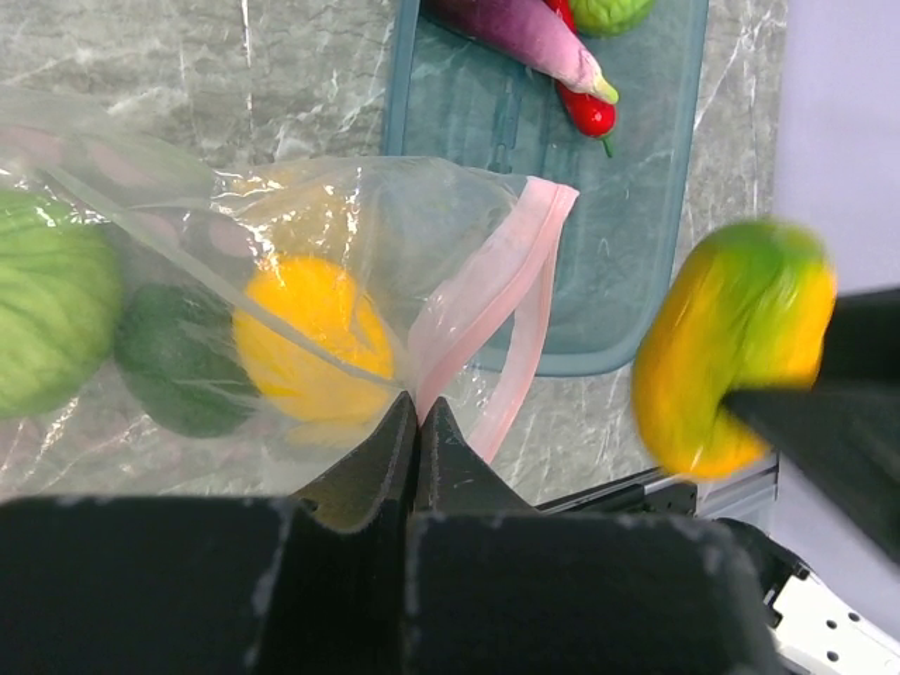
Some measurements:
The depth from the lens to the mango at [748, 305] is 0.185 m.
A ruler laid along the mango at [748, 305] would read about 0.103 m.
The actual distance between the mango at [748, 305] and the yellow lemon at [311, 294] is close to 0.184 m.
